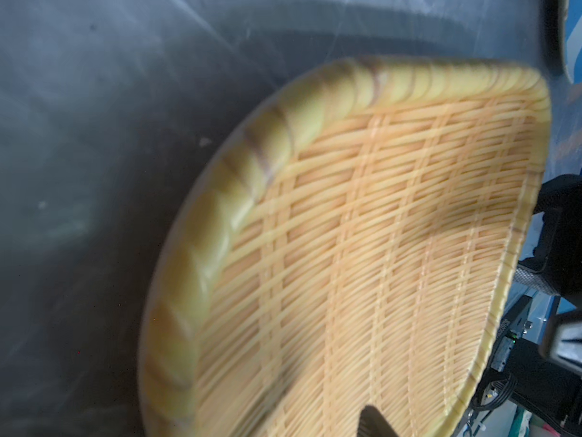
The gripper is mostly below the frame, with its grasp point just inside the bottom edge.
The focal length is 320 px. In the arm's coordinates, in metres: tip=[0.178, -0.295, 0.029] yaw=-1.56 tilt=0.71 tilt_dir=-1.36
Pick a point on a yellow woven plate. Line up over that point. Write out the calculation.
Yellow woven plate: at (336, 268)
Going straight down, the gripper lands at: (259, 412)
Gap right in the image: about 0.030 m
Gap up in the image: about 0.037 m
Image right, in the arm's axes = (cos(yaw), sin(yaw)) = (cos(-1.56), sin(-1.56)) = (0.011, -1.000)
Image up, in the arm's axes = (-sin(yaw), cos(yaw)) = (1.000, 0.011)
Move = gap right * image right + gap up * image up = 0.030 * (0.011, -1.000) + 0.037 * (1.000, 0.011) = (0.037, -0.030) m
Target = tip + move = (0.178, -0.295) + (0.037, -0.030) = (0.215, -0.325) m
Distance to move = sqrt(0.037^2 + (-0.030)^2) = 0.048 m
Lined up already (within 0.02 m)? 0.048 >= 0.02, so no
